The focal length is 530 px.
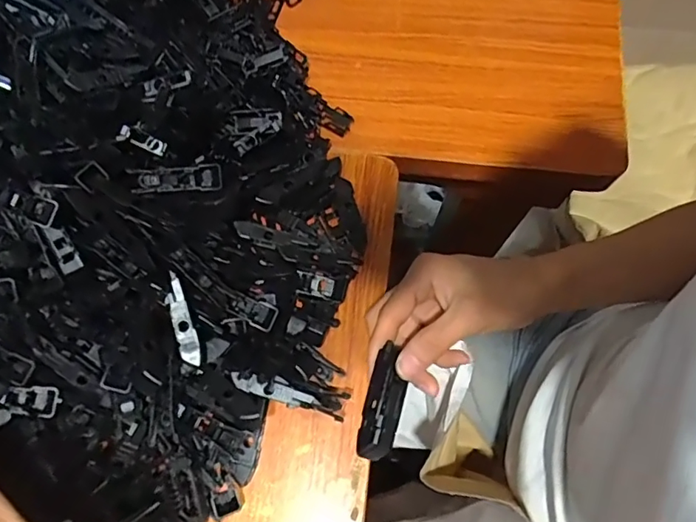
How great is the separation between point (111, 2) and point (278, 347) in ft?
1.162

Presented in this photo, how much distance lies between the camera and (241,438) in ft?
1.260

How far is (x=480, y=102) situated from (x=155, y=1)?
0.972 feet

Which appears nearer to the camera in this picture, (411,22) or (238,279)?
(238,279)

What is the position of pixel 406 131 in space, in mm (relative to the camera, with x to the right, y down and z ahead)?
(53, -117, 480)

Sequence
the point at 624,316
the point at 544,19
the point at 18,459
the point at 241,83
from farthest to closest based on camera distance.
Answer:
1. the point at 544,19
2. the point at 241,83
3. the point at 624,316
4. the point at 18,459

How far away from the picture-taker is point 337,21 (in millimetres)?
519

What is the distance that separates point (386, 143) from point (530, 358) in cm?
24.3

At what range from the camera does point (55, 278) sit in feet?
1.222

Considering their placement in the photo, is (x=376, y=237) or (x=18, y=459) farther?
(x=376, y=237)

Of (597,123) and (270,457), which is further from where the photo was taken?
(597,123)

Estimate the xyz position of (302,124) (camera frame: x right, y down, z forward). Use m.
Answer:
(-0.039, -0.117, 0.457)

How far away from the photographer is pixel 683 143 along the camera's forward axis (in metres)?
0.960

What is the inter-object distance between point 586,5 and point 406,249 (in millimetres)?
566

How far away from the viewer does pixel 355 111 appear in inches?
19.03

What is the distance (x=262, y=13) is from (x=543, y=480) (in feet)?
1.563

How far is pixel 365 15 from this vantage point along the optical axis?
527 mm

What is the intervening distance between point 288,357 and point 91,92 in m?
0.252

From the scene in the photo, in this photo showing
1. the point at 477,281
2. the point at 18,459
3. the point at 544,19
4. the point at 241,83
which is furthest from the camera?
the point at 544,19

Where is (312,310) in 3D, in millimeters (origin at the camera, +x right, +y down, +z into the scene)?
(-27, 38, 405)

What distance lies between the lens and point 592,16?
1.703 feet

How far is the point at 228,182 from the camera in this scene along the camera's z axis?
400mm

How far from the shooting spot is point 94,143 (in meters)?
0.383
